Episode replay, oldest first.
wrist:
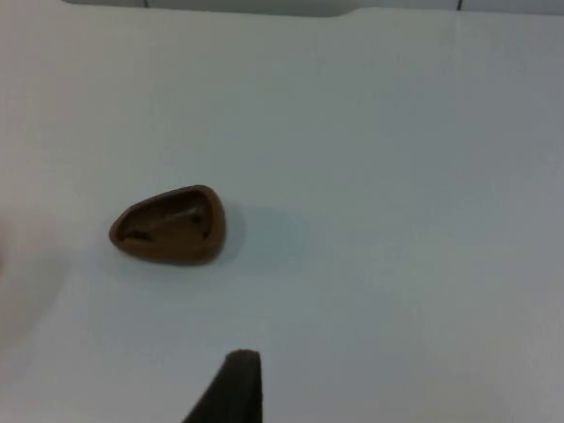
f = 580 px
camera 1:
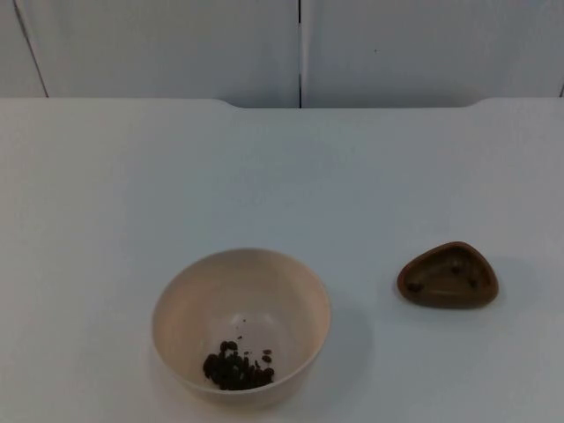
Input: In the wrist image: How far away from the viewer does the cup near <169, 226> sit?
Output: approximately 50.5 cm
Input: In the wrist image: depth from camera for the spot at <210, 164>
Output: approximately 56.4 cm
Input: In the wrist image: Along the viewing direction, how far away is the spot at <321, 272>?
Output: approximately 47.4 cm
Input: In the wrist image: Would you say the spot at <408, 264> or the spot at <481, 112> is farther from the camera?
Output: the spot at <481, 112>
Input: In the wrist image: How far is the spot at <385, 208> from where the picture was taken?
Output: approximately 51.7 cm
